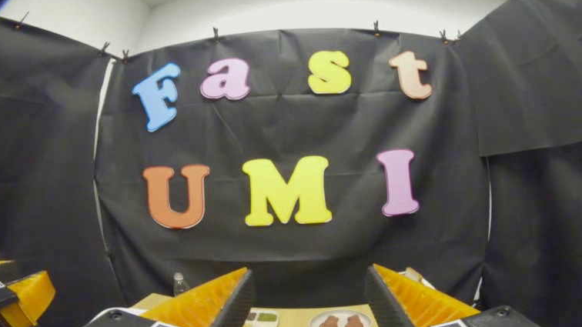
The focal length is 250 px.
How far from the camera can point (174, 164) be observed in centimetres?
102.4

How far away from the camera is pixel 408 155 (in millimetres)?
1020

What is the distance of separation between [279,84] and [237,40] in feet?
1.326

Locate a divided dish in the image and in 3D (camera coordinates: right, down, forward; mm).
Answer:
(260, 321), at (-113, 614, 690)

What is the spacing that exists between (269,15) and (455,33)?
1.300 meters

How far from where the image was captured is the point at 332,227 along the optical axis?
0.981m

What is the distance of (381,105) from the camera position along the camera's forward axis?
3.567ft

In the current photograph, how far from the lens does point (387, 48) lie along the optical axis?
1.181m

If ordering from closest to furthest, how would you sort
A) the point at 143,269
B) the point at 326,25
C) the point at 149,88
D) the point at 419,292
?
the point at 419,292, the point at 143,269, the point at 149,88, the point at 326,25

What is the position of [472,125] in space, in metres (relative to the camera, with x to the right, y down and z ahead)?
(0.932, -0.240, 1.020)

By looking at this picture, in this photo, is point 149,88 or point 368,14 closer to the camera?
point 149,88

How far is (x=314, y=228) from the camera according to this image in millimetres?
987

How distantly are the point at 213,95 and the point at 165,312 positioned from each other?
1135 mm

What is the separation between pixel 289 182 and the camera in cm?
103.9

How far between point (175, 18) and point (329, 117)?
1.439m

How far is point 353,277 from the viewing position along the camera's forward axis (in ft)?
3.046

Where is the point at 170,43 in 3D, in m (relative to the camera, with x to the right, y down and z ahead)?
(-0.781, -0.883, 1.283)

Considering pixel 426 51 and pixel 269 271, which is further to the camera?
pixel 426 51
